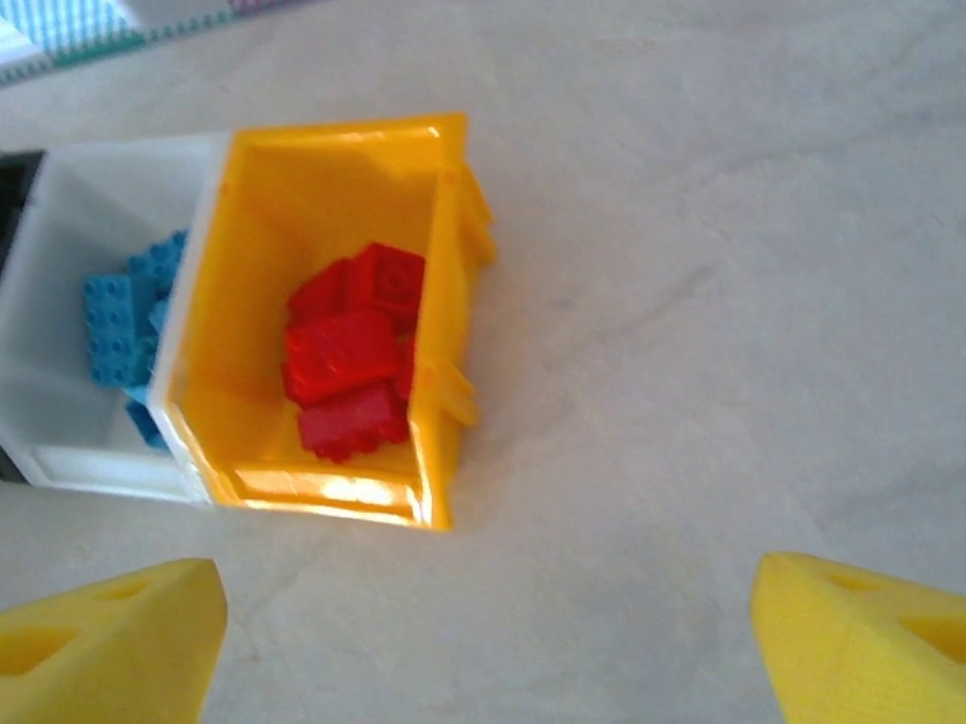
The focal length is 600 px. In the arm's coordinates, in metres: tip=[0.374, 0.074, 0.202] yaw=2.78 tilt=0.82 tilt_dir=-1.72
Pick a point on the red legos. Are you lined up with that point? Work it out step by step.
Red legos: at (355, 362)
Going straight down, the gripper lands at: (579, 577)
Offset right in the image ≈ -0.092 m
Offset up in the image ≈ 0.094 m
Image right, in the arm's axes = (cos(yaw), sin(yaw)) = (cos(2.78), sin(2.78)) = (-0.935, 0.354)
Image up, in the arm's axes = (-sin(yaw), cos(yaw)) = (-0.354, -0.935)
Move = offset right × image right + offset up × image up = -0.092 × (-0.935, 0.354) + 0.094 × (-0.354, -0.935) = (0.053, -0.120) m
New position = tip + move = (0.374, 0.074) + (0.053, -0.120) = (0.427, -0.046) m
Length of the move = √(0.053² + (-0.120)²) = 0.131 m
Lined up (within 0.02 m)? 0.131 ≥ 0.02, so no
